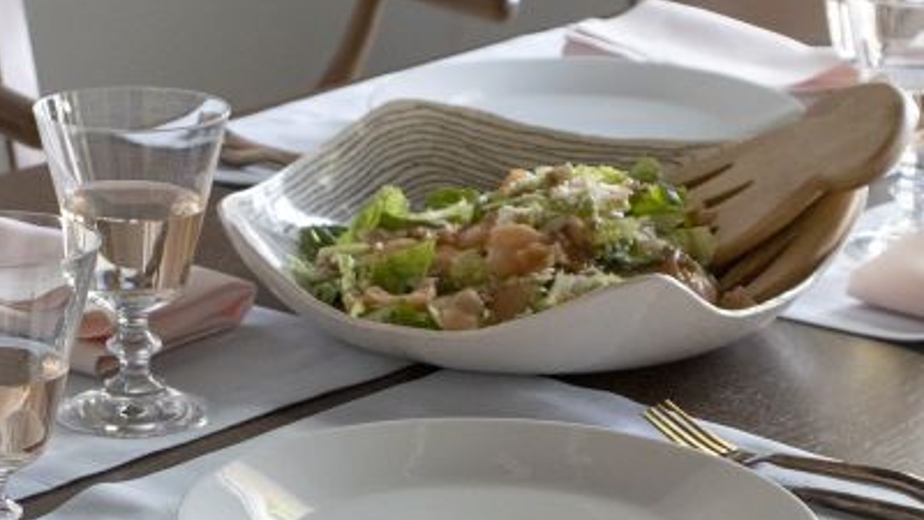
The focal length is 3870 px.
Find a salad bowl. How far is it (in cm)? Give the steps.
Position in the image: (483, 162)
Edge pixels: (225, 199), (770, 320)
Span in the image = sqrt((770 - 225)**2 + (320 - 199)**2) = 558 px
True span ~ 27.7 cm
Distance = focal length * true span / span in the image = 3870 * 27.7 / 558 = 192.1 cm
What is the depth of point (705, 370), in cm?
183.7
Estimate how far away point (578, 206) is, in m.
1.85
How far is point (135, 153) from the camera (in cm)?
169.9
